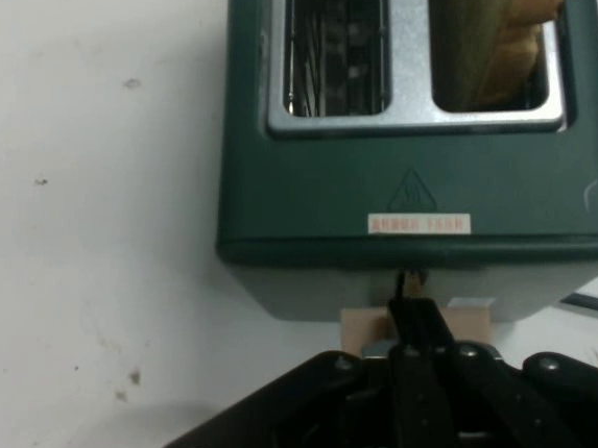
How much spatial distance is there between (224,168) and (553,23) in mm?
119

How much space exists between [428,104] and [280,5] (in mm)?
64

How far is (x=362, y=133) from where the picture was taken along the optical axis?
209mm

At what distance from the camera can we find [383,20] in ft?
0.72

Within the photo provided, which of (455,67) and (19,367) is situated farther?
(19,367)

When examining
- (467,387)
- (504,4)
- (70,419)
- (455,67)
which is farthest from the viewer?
(70,419)

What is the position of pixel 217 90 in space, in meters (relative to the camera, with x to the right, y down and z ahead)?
(-0.049, -0.081, 0.382)

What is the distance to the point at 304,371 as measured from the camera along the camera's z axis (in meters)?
0.13

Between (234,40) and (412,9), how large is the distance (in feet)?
0.20

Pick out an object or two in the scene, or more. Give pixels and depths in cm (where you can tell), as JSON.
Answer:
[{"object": "lever", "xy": [359, 327]}, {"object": "toaster", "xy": [417, 194], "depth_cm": 20.1}, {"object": "bread", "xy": [500, 43], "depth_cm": 20.2}]

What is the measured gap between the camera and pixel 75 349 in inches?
13.84

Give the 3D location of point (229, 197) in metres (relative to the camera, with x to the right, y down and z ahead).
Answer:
(-0.023, -0.009, 0.208)

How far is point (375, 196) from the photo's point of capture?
202 mm

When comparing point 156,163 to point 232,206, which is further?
point 156,163

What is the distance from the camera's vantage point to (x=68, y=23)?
405 millimetres

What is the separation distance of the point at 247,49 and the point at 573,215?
0.12 metres

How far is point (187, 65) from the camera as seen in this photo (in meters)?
0.39

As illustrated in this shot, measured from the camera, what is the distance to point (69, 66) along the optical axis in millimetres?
397
